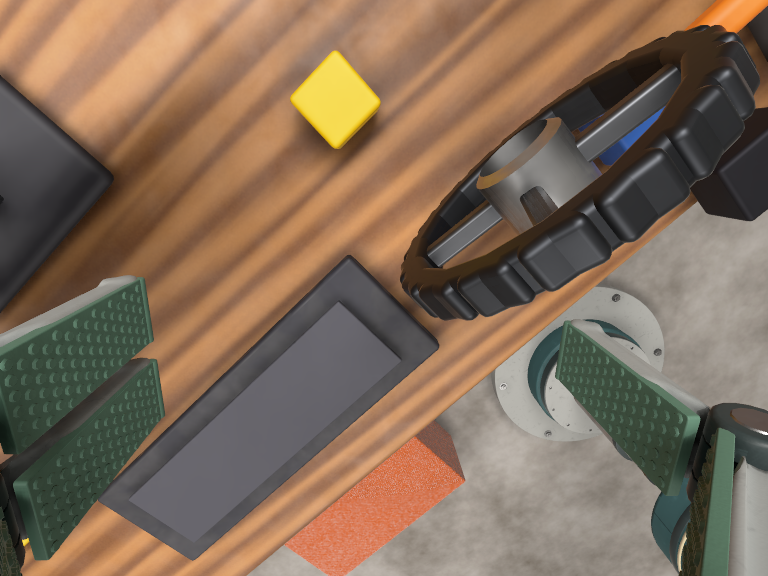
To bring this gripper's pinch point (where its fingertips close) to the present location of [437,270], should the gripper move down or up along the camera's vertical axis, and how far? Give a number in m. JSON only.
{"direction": "up", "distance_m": 0.036}

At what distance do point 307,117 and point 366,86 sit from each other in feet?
0.192

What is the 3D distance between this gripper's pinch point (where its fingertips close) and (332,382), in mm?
318

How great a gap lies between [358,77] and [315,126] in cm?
5.6

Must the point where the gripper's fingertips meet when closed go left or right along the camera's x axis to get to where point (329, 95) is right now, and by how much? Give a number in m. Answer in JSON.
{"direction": "left", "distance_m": 0.039}

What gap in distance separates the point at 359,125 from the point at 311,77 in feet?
0.184

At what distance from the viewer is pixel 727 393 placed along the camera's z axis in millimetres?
1496

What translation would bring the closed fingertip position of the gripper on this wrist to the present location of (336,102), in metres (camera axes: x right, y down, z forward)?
(-0.033, -0.188, 0.201)

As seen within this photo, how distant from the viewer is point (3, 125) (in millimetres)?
393

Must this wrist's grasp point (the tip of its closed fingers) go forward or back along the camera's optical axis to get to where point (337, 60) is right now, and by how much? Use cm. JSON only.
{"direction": "forward", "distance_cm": 19.1}

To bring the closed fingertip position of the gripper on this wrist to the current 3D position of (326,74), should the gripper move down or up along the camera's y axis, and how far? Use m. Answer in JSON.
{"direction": "up", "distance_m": 0.210}

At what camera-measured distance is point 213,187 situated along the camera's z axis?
438 millimetres

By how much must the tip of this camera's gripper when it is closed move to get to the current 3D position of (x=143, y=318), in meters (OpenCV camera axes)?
(-0.081, -0.014, -0.015)

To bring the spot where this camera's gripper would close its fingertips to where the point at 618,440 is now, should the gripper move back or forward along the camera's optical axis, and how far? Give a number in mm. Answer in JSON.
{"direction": "back", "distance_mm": 34}

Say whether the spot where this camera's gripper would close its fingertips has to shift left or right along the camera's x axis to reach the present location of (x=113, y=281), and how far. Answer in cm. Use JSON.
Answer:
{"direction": "left", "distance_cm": 8.7}

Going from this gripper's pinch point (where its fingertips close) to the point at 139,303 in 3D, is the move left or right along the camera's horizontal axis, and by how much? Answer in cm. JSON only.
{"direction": "left", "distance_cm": 8.1}

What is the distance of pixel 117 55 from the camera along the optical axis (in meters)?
0.397

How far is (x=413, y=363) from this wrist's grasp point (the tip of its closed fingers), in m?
0.324

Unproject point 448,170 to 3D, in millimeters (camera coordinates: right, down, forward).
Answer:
(68, -123, 447)

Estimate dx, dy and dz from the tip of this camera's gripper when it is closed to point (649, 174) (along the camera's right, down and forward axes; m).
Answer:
(0.125, -0.075, 0.012)
